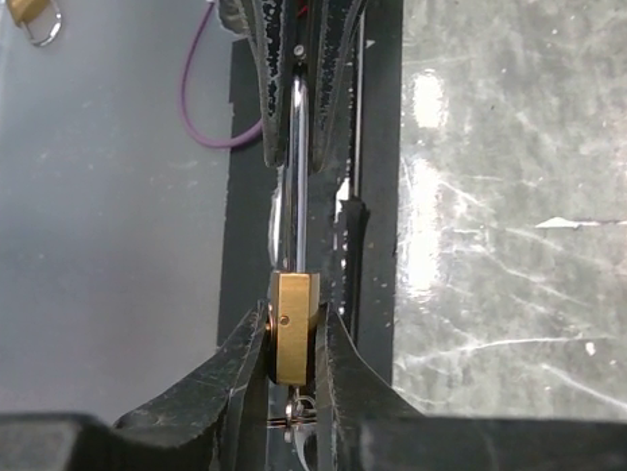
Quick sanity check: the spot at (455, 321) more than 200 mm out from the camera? Yes
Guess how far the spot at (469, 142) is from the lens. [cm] About 40.9 cm
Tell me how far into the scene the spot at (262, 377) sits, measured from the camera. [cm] About 11.3 cm
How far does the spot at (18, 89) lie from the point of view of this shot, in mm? About 657 mm
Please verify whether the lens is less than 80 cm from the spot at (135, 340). Yes
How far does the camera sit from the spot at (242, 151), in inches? About 19.3 in
